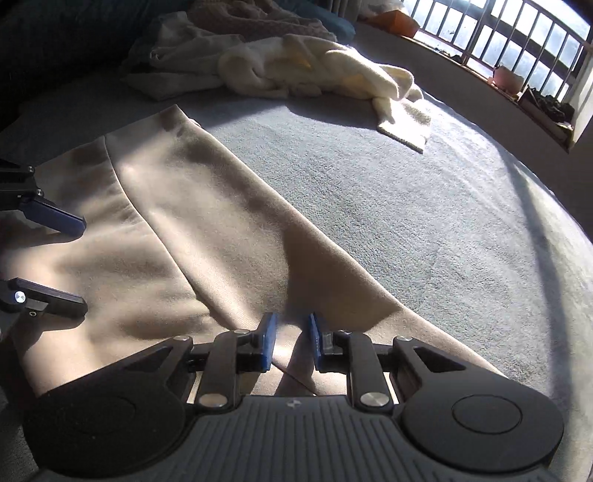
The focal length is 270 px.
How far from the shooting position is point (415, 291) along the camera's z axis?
220 mm

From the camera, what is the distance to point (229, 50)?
1.089 feet

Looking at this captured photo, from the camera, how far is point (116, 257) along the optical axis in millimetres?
155

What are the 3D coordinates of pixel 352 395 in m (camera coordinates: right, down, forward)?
(0.014, 0.034, 0.061)

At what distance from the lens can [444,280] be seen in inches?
9.20

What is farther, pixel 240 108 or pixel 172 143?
pixel 240 108

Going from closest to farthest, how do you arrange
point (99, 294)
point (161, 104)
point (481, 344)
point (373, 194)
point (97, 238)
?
point (99, 294) < point (97, 238) < point (481, 344) < point (373, 194) < point (161, 104)

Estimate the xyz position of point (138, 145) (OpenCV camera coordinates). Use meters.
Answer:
(-0.150, -0.106, 0.222)

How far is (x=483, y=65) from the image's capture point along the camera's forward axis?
1316mm

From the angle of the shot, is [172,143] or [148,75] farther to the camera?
[148,75]

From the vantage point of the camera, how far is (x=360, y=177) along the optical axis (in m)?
0.297

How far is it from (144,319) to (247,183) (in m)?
0.106

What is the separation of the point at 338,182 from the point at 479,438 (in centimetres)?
26.8

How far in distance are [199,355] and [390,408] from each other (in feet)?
0.204

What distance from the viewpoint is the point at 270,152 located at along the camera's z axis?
0.291 meters

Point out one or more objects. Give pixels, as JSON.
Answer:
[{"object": "sill", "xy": [479, 73]}]

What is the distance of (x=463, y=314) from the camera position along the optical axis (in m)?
0.215

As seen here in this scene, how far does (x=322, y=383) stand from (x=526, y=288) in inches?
12.14
